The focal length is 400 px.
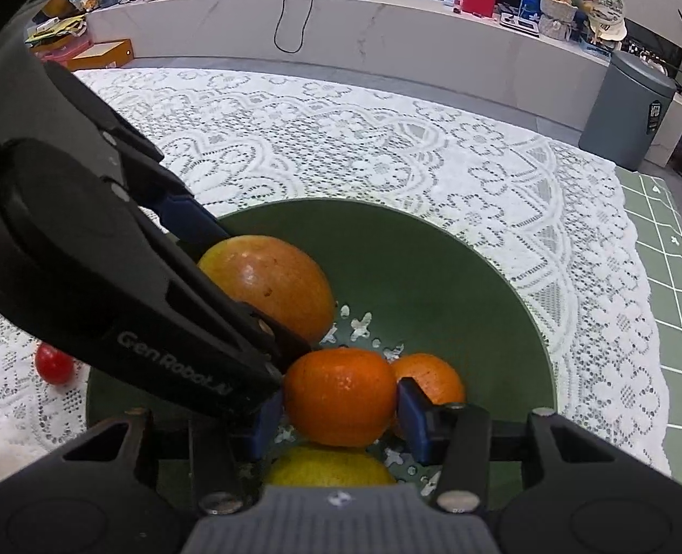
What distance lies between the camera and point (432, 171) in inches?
14.51

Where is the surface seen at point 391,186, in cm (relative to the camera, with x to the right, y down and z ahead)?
(4.4, -8.0, 35.0)

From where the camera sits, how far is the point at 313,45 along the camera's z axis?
1.42m

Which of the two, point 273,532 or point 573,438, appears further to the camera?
point 573,438

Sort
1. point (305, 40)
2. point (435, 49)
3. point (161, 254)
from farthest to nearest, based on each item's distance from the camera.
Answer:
point (305, 40) → point (435, 49) → point (161, 254)

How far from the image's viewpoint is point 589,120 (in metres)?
1.17

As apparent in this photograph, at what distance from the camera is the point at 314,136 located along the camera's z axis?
1.307 feet

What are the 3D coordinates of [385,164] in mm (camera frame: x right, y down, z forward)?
(42, -107, 370)

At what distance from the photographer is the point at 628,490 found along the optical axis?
0.05 metres

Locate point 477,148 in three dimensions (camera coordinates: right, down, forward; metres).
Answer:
(0.146, -0.138, 0.401)

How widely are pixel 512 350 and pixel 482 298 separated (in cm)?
3.1

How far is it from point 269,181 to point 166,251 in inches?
10.35

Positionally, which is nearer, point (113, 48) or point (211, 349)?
point (211, 349)

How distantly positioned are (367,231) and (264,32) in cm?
158.9

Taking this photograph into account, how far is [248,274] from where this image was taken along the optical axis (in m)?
0.16

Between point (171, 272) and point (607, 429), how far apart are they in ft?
0.89

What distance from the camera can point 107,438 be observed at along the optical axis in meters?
0.07

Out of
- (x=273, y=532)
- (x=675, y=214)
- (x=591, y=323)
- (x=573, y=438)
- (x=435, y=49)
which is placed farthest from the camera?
(x=435, y=49)

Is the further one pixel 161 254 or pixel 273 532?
pixel 161 254

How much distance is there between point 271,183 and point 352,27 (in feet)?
4.26

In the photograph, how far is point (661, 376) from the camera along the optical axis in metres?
0.23

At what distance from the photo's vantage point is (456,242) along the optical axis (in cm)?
19.6

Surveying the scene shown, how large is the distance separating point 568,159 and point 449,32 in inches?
43.75
